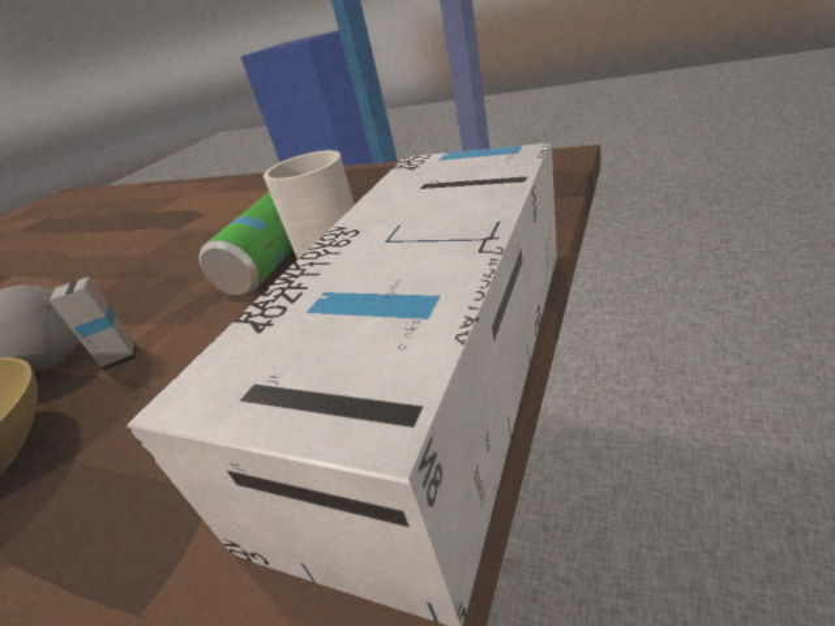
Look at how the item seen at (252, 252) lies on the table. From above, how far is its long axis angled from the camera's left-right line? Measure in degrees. 76
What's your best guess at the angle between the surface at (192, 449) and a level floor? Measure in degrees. 90
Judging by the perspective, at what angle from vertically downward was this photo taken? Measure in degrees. 56
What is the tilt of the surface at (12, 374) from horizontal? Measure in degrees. 65
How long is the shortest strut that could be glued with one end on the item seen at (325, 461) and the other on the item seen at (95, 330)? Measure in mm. 185
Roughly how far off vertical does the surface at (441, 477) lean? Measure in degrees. 0
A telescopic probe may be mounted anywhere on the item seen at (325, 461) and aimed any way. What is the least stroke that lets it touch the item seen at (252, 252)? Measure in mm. 123
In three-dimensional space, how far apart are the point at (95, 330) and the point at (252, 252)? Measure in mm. 122
